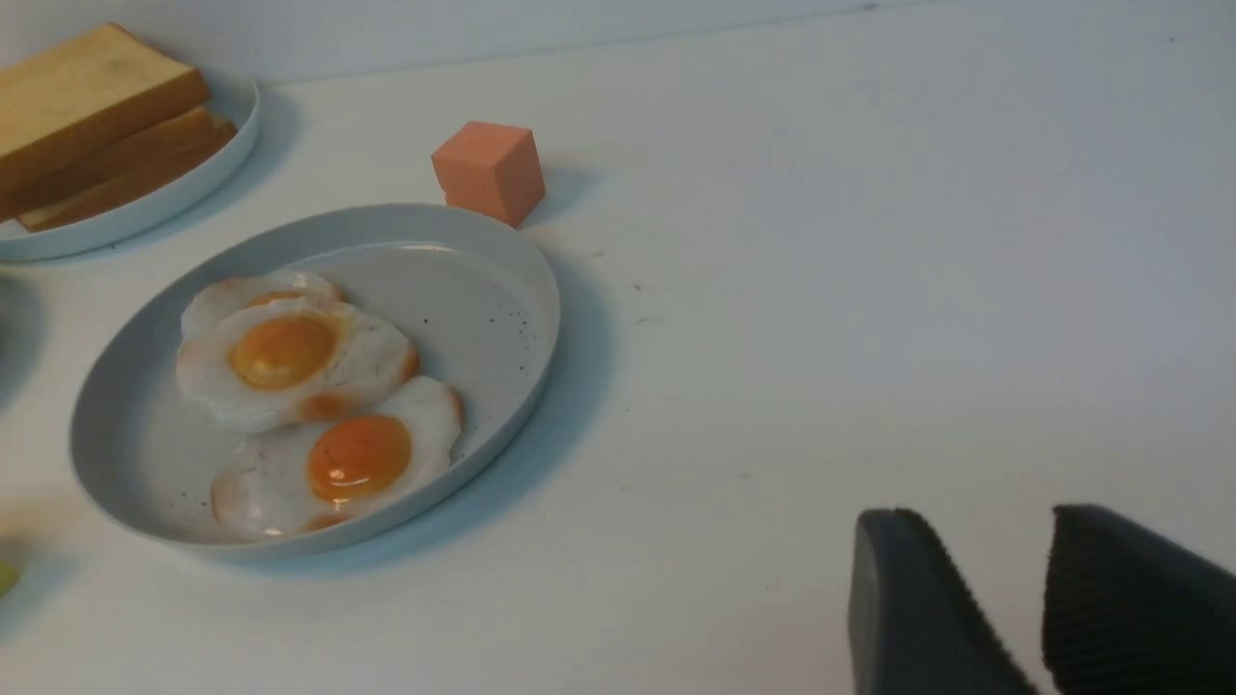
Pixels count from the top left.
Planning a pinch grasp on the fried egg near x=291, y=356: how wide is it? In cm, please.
9.4 cm
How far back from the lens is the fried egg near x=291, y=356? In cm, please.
36.6 cm
